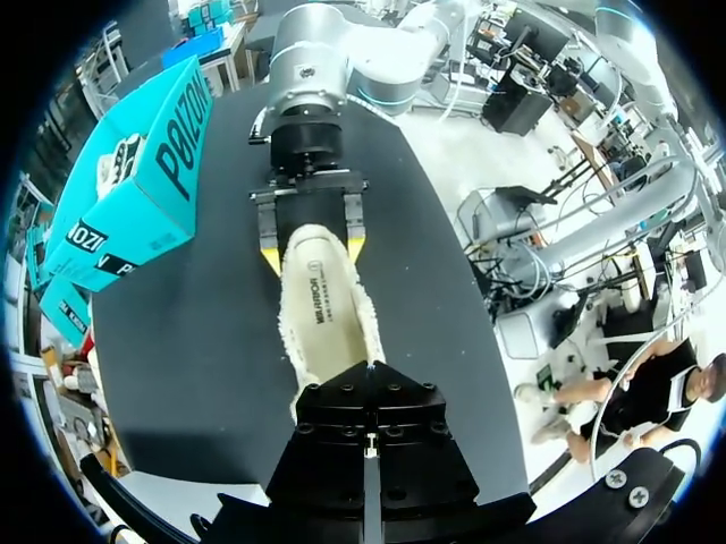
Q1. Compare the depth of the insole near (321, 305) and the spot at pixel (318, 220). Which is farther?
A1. Measured from the camera, the farther of the insole near (321, 305) and the spot at pixel (318, 220) is the spot at pixel (318, 220).

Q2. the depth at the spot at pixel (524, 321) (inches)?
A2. The spot at pixel (524, 321) sits 32.9 inches from the camera.

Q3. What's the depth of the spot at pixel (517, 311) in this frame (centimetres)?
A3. From the viewpoint of this photo, the spot at pixel (517, 311) is 88.2 centimetres away.

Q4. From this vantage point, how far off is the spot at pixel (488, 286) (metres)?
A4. The depth of the spot at pixel (488, 286) is 1.020 metres.

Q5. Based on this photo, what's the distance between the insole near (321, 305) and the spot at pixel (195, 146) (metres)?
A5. As the crow flies, the insole near (321, 305) to the spot at pixel (195, 146) is 0.366 metres.

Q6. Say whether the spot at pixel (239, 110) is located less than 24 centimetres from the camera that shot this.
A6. No

